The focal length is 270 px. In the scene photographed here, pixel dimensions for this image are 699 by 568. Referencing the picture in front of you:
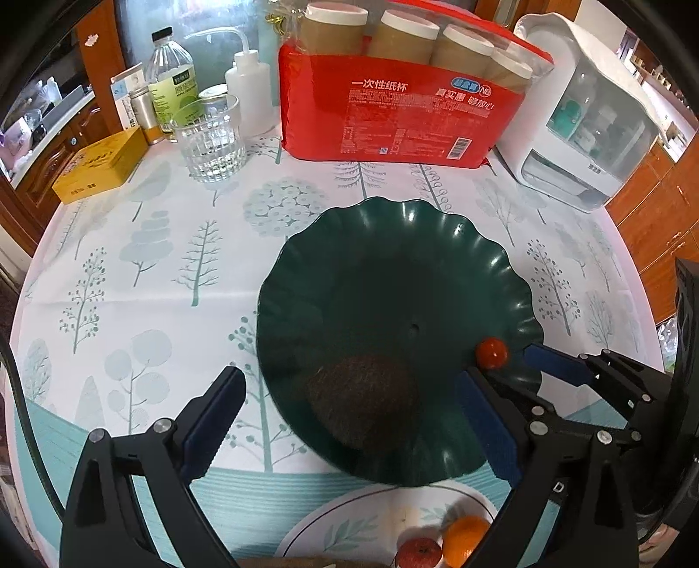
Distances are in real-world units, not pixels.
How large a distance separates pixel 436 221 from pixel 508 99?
0.602ft

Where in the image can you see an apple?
[420, 553]

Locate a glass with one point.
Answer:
(212, 140)

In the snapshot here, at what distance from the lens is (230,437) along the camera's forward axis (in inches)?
6.56

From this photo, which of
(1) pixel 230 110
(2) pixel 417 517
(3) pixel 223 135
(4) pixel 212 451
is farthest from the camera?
(3) pixel 223 135

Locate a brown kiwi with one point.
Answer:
(363, 402)

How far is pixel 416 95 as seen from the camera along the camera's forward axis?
20.9 centimetres

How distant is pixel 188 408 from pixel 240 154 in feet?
0.982

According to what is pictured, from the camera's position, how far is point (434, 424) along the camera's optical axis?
18.0 cm

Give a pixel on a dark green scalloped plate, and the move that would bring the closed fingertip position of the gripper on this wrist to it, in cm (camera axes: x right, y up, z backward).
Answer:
(393, 271), offset (4.0, 5.6, -10.1)

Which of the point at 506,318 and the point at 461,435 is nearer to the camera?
the point at 461,435

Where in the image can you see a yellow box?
[101, 164]

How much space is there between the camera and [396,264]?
0.770ft

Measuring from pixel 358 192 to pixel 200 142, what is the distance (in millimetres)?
188

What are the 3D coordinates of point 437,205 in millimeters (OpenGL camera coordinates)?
(103, 105, -286)

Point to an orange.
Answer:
(465, 538)

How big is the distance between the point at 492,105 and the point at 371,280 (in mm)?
247

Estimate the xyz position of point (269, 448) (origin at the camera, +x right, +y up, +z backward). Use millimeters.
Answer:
(-57, -111, -167)

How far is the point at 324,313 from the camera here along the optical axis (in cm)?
20.8

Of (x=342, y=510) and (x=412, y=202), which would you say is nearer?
(x=342, y=510)

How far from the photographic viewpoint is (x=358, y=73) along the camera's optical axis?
18.1 centimetres

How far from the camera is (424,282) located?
0.758 feet

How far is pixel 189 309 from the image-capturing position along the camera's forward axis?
0.204 meters
